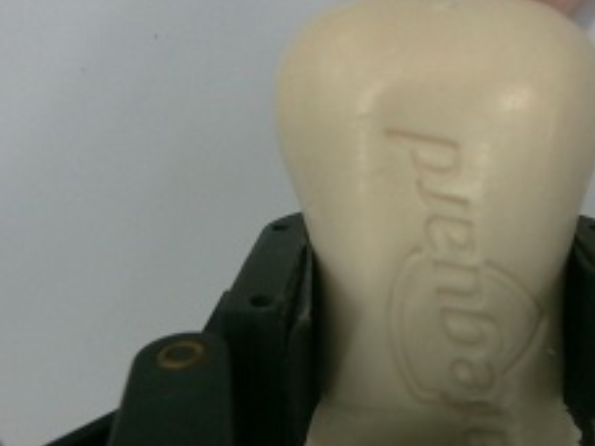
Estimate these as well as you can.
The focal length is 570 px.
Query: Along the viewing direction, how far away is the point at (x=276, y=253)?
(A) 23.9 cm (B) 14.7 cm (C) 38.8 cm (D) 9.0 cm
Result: (D) 9.0 cm
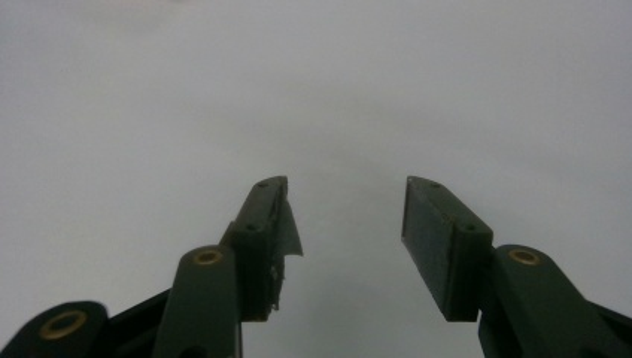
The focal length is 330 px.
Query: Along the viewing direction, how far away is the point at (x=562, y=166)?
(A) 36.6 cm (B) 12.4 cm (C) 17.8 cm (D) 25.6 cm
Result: (C) 17.8 cm
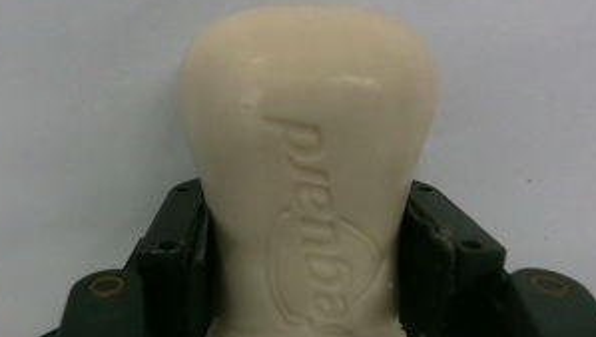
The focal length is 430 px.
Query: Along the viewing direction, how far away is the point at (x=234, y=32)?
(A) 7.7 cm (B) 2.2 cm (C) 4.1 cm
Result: (A) 7.7 cm
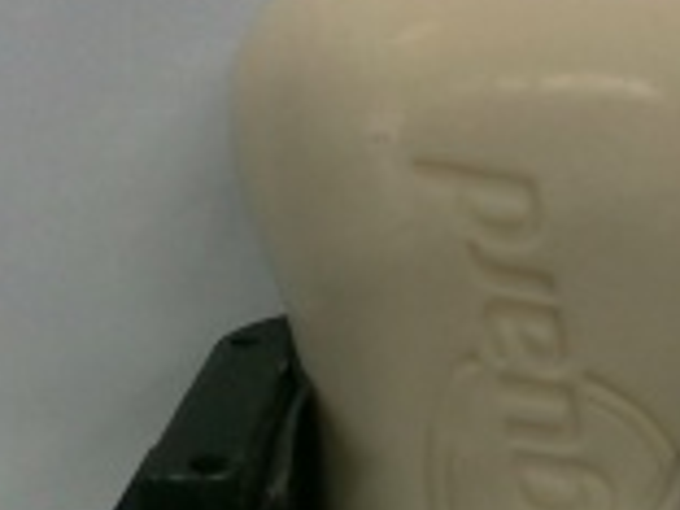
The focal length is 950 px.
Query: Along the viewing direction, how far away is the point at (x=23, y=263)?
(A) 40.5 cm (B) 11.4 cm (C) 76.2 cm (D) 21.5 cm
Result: (B) 11.4 cm
